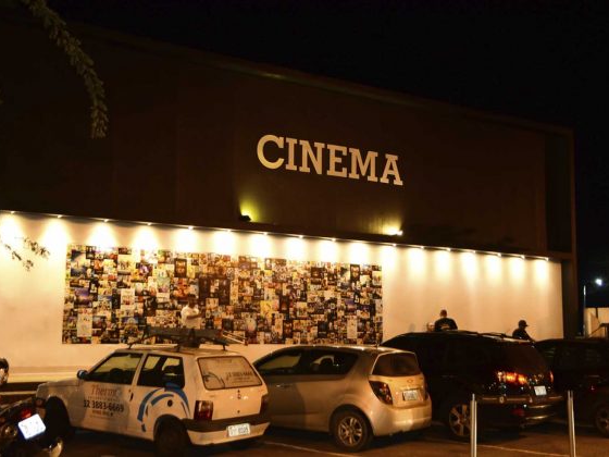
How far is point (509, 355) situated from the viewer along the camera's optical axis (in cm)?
1195

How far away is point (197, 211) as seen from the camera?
17.2 m

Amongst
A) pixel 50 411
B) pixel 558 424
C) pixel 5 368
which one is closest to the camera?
pixel 5 368

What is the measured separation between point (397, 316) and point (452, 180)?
4.76 m

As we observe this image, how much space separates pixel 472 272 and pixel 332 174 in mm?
5421

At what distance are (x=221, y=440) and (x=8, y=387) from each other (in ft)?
21.2

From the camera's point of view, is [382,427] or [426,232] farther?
[426,232]

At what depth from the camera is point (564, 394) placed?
42.6 ft

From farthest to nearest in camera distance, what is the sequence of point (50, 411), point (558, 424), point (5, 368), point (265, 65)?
1. point (265, 65)
2. point (558, 424)
3. point (50, 411)
4. point (5, 368)

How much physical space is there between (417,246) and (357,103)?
4.27 m

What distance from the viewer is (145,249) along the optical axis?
16.5 metres

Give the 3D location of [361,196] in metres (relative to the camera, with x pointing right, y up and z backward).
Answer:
(1.55, 0.87, -20.19)

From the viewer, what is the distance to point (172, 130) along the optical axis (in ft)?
56.1

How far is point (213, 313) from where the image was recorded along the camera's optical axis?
56.2 ft

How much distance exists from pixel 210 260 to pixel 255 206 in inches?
73.8

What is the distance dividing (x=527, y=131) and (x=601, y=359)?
40.3ft

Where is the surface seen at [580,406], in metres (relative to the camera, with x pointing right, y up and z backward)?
(4.86, -3.14, -13.11)

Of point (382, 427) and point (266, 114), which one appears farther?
point (266, 114)

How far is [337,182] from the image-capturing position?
65.0 ft

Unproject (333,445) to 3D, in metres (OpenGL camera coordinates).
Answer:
(0.45, -3.37, -11.56)

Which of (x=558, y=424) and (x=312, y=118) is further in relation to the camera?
(x=312, y=118)

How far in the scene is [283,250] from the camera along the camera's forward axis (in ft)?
60.2

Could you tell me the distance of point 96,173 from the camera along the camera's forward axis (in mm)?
15963
